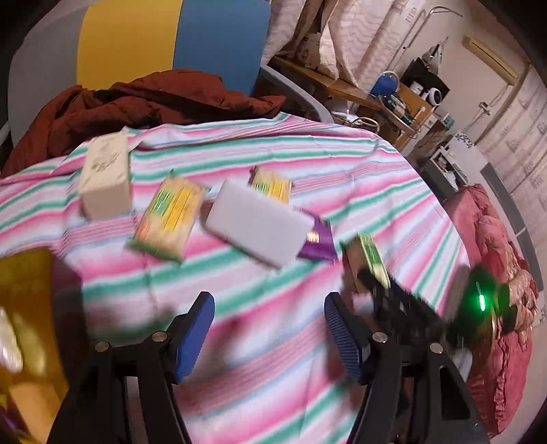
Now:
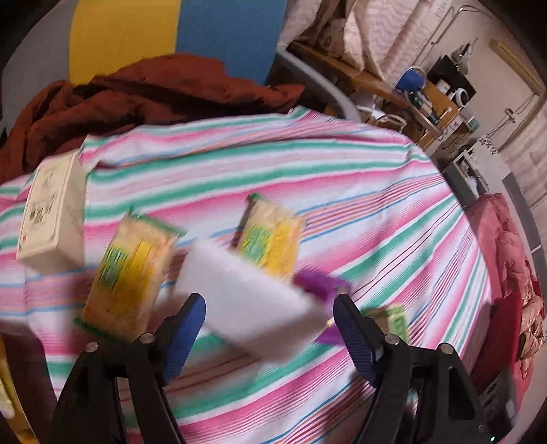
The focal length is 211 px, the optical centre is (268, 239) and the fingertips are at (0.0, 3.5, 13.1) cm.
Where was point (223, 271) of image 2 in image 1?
[245, 194]
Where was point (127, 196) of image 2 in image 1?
[163, 167]
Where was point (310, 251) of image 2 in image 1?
[297, 202]
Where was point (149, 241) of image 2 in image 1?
[188, 188]
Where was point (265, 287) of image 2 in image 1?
[276, 207]
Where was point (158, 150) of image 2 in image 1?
[184, 138]
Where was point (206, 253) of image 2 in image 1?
[234, 185]
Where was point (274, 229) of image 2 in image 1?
[272, 183]
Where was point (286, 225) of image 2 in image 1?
[280, 182]
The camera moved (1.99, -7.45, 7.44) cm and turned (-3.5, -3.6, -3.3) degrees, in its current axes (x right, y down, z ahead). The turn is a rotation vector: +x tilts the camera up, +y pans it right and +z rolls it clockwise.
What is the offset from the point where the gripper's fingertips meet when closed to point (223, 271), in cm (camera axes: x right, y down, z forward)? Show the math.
In image 1: (245, 194)
Lens distortion: small
Without the rotation = (245, 194) rotated by (3.5, 3.6, 3.3) degrees = (261, 180)
Shift in y = 180 − 271 = -91 px
Pixels from centre = 180 − 239 = -59 px
Depth = (focal length × move down − pixels from centre × move ahead) ÷ shift = (211 × (-7.45) − (-59) × 7.44) ÷ (-91) = (-1571.95 − (-438.96)) ÷ (-91) = -1132.99 ÷ (-91) = 12.5 cm
Right of the camera = (x − centre x) × depth ÷ focal length = (223 − 268) × 12.5 ÷ 211 = -2.7 cm
Down from the camera = (y − centre y) × depth ÷ focal length = (271 − 239) × 12.5 ÷ 211 = 1.9 cm
From the fingertips = (right, down, depth) − fingertips = (-2.7, 1.9, 12.5) − (0.0, 3.5, 13.1) = (-2.7, -1.6, -0.6) cm
Would closing now pinch that exact spot? maybe
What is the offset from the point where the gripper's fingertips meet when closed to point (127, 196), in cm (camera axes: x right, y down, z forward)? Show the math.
In image 1: (163, 167)
Lens distortion: too large to triangulate
Depth by eye ≈ 16.7 cm
Right of the camera ≈ -13.6 cm
Down from the camera ≈ -4.1 cm
From the fingertips = (right, down, depth) − fingertips = (-13.6, -4.1, 16.7) − (0.0, 3.5, 13.1) = (-13.6, -7.6, 3.6) cm
Would closing now pinch that exact spot? no
